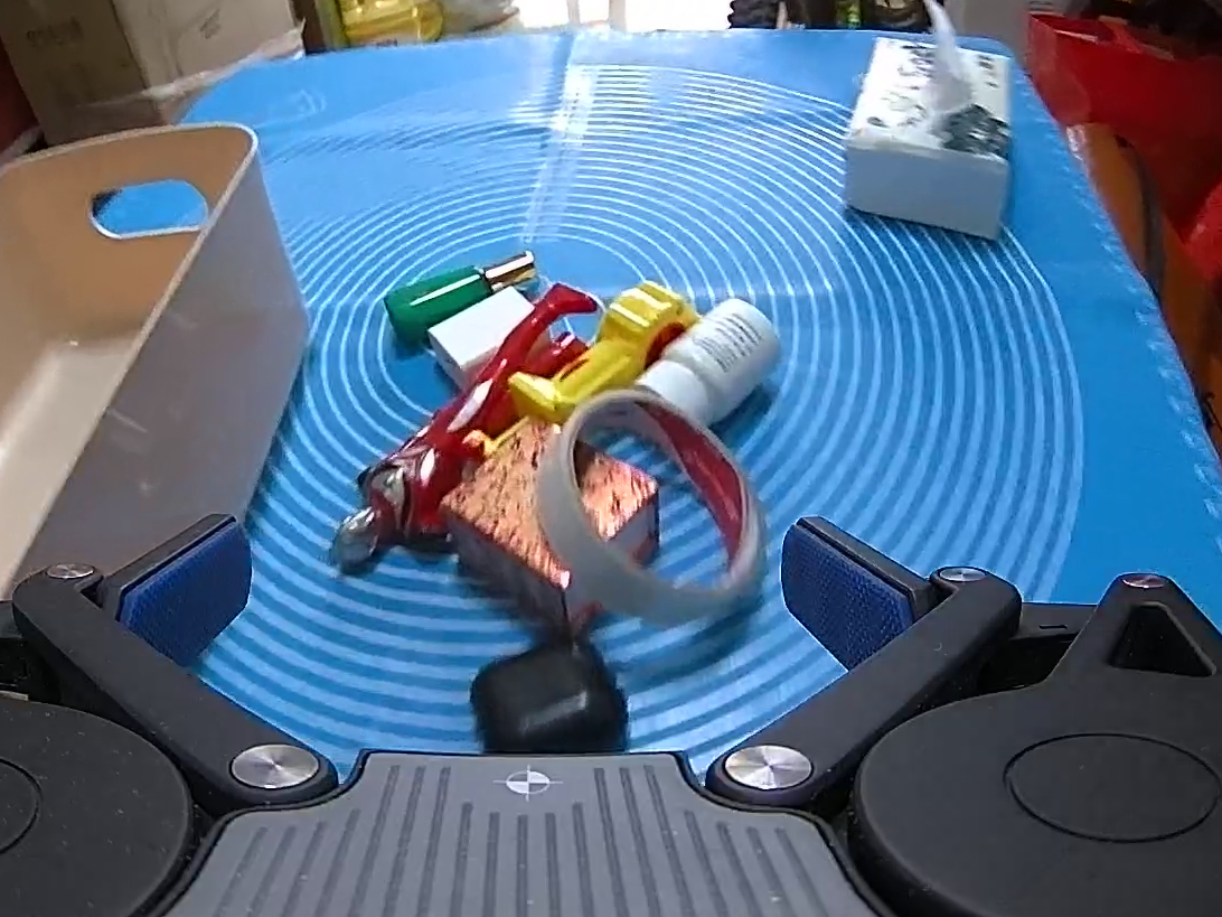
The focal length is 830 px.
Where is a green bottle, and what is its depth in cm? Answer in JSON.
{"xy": [416, 306], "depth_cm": 39.5}
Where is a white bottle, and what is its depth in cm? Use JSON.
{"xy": [714, 366], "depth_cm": 32.1}
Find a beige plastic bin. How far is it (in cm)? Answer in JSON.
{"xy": [43, 392], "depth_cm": 41.9}
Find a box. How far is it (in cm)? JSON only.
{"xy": [118, 18], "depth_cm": 88.5}
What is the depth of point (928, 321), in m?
0.361
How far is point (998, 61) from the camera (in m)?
0.429
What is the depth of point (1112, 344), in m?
0.329
